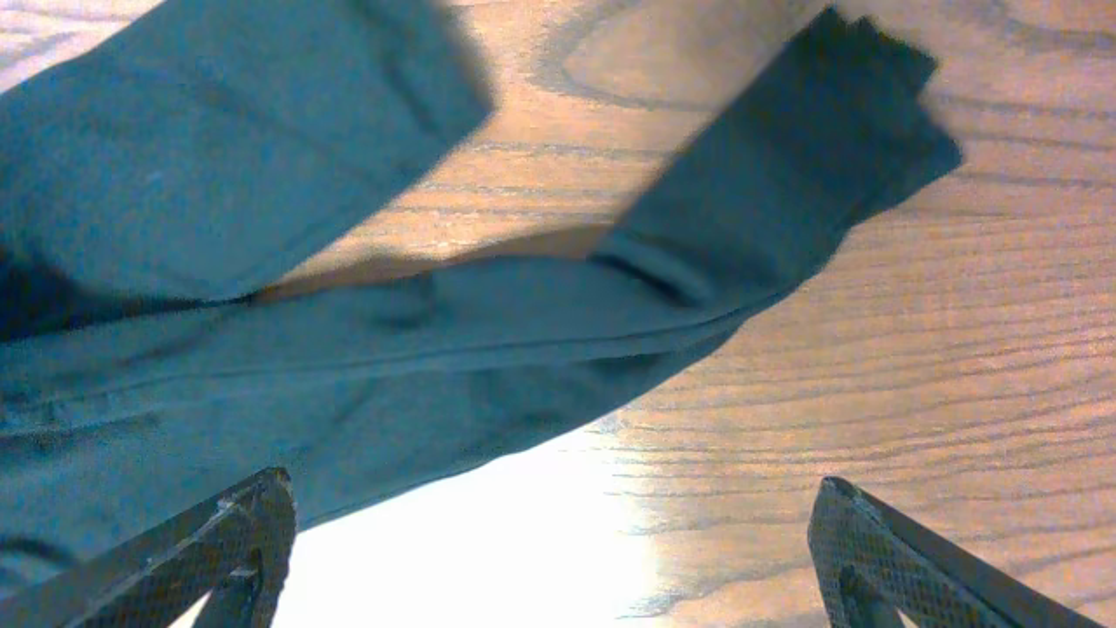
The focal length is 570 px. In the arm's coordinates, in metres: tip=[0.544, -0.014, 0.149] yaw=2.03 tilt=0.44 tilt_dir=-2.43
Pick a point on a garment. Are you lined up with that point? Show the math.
Garment: at (370, 386)
Going straight down, the gripper lands at: (596, 391)
Gap right in the image ≈ -0.104 m
Gap up in the image ≈ 0.000 m
Image right, in the arm's axes = (cos(yaw), sin(yaw)) = (cos(2.03), sin(2.03)) = (-0.443, 0.896)
Image up, in the arm's axes = (-sin(yaw), cos(yaw)) = (-0.896, -0.443)
Move = gap right × image right + gap up × image up = -0.104 × (-0.443, 0.896) + 0.000 × (-0.896, -0.443) = (0.046, -0.093) m
Goal = tip + move = (0.544, -0.014) + (0.046, -0.093) = (0.590, -0.107) m
Length of the move = √(0.046² + (-0.093)²) = 0.104 m
Lined up (within 0.02 m)? 0.104 ≥ 0.02, so no
